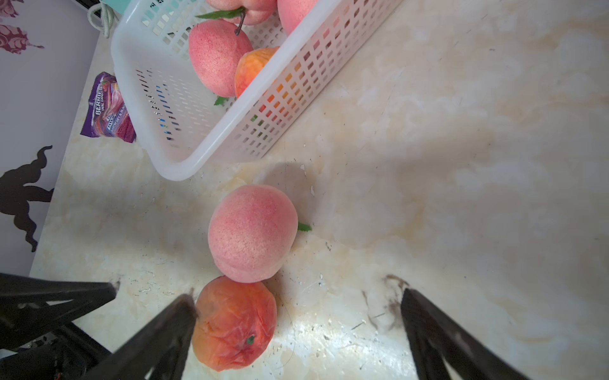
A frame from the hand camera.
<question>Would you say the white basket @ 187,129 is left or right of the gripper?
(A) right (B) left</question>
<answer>(B) left</answer>
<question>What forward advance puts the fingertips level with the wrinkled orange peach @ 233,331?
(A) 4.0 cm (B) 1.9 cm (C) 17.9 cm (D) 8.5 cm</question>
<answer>(A) 4.0 cm</answer>
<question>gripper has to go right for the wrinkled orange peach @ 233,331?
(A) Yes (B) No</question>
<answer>(B) No</answer>
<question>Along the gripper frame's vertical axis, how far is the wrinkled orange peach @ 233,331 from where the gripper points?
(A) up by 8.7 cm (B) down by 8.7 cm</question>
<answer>(B) down by 8.7 cm</answer>
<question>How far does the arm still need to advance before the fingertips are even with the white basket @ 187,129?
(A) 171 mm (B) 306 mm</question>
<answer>(A) 171 mm</answer>
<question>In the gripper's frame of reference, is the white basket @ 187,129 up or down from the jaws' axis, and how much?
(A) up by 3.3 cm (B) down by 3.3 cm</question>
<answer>(A) up by 3.3 cm</answer>
